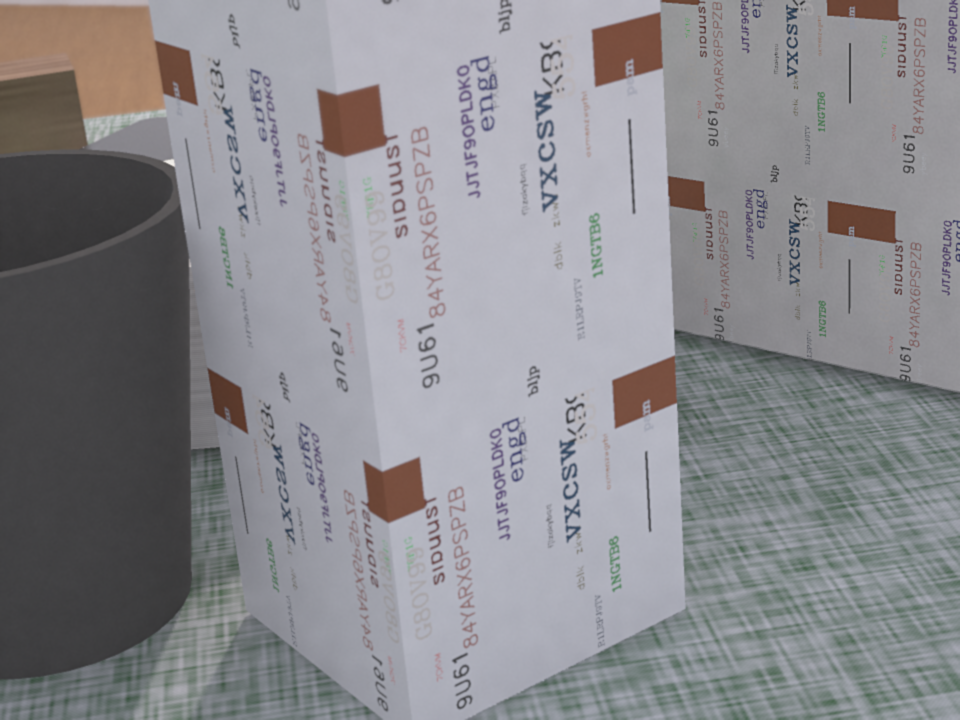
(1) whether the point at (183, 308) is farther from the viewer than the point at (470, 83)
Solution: yep
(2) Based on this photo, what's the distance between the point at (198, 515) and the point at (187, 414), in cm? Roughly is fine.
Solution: around 6cm
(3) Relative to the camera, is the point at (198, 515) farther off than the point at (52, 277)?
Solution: yep
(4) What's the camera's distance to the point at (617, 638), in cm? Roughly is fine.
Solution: around 33cm
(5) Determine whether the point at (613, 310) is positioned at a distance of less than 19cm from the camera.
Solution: nope
